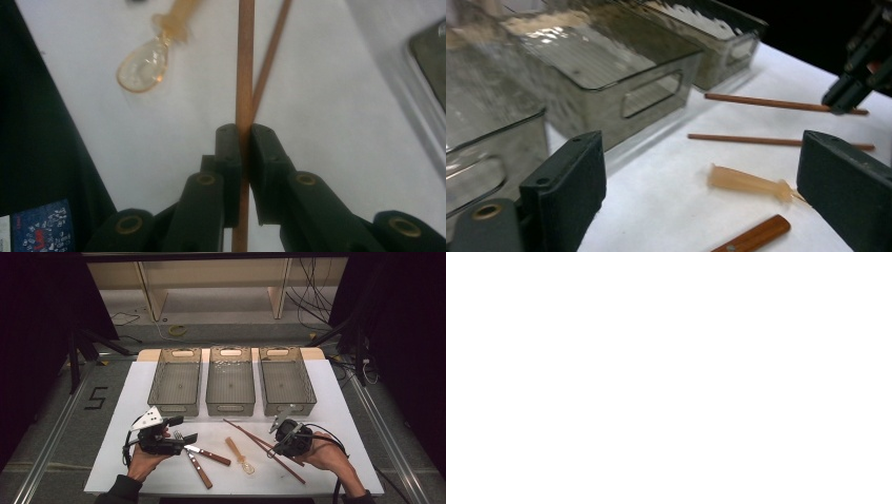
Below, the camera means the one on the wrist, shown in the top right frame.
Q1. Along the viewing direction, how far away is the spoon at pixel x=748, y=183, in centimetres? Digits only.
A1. 23.9

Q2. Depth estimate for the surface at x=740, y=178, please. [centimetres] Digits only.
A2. 23.8

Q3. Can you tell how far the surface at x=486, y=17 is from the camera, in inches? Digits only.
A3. 10.1

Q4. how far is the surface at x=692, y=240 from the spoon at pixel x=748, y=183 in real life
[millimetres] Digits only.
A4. 75

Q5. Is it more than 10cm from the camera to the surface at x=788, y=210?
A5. Yep.

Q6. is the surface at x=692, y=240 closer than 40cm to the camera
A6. Yep.

